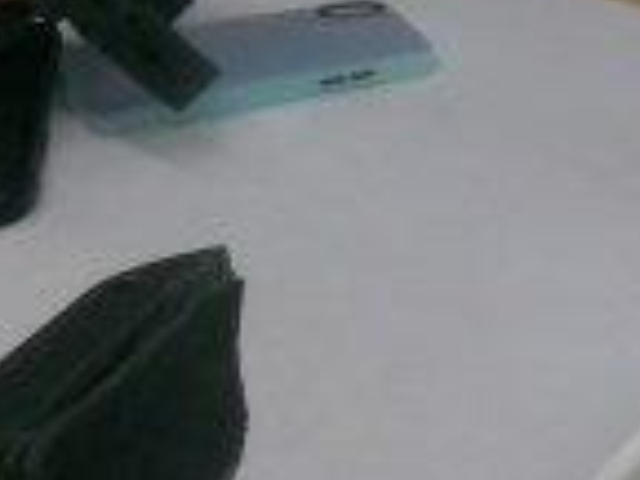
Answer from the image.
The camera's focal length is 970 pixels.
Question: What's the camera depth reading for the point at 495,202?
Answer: 33.4 centimeters.

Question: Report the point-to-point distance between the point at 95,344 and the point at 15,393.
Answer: 0.7 centimeters.

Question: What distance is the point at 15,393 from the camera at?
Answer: 7.4 centimeters.

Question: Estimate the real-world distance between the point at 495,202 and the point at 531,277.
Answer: 4.7 centimeters.

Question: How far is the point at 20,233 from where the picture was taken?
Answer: 34.7 centimeters.

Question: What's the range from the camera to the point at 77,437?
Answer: 7.2 centimeters.

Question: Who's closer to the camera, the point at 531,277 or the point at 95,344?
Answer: The point at 95,344.

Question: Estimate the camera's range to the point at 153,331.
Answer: 8.4 centimeters.

